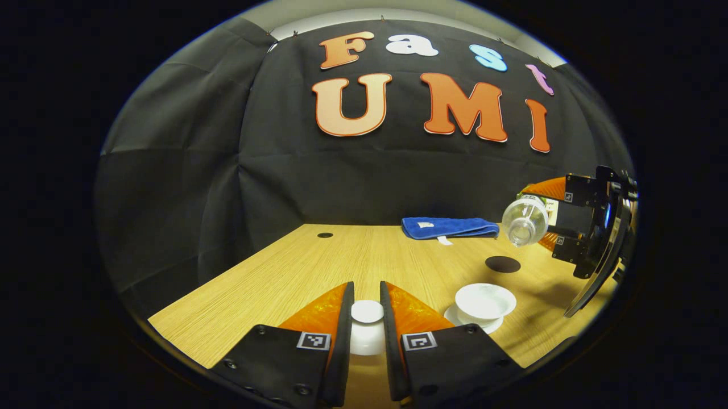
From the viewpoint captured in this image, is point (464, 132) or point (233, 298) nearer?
point (233, 298)

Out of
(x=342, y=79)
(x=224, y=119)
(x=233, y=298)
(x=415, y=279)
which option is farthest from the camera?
(x=342, y=79)

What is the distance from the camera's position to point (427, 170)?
2.101 feet

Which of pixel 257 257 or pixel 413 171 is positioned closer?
pixel 257 257

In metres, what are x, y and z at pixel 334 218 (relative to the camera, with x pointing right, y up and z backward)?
(-0.125, -0.053, -0.753)

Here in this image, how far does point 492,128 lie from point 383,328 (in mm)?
787

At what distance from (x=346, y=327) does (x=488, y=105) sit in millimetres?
851

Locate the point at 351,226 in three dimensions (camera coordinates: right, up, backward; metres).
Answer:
(-0.055, -0.089, -0.744)

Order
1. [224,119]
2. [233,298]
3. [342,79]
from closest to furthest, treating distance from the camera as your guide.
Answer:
[233,298]
[224,119]
[342,79]

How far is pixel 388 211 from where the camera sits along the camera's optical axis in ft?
2.346

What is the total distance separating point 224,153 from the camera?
0.515 meters

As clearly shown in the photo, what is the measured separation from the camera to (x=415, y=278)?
342mm

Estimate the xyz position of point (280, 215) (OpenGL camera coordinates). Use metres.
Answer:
(-0.363, -0.038, -0.728)

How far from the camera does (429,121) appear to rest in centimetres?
58.0

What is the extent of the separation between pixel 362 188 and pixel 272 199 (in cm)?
38.3

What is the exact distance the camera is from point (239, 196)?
62.9 cm

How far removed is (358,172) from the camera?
679mm

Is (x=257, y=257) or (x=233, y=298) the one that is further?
(x=257, y=257)

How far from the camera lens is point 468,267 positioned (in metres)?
0.356

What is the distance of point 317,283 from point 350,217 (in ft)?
1.470

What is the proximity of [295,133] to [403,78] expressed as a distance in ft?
1.673

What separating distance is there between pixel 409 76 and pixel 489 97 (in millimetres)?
348

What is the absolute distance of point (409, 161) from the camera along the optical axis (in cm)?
64.1
